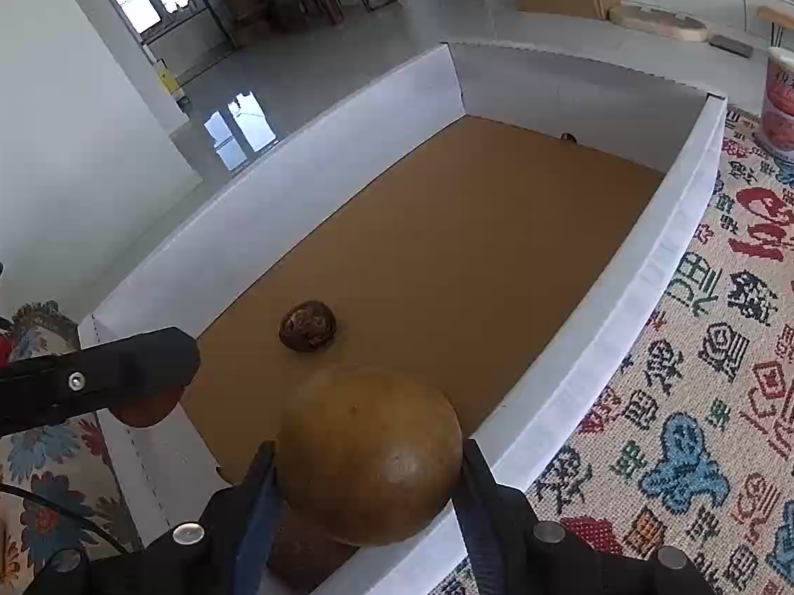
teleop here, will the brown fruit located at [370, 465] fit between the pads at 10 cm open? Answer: Yes
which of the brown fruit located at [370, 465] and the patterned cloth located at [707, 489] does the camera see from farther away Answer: The patterned cloth
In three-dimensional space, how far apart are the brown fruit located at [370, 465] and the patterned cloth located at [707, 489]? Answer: 20.7 cm
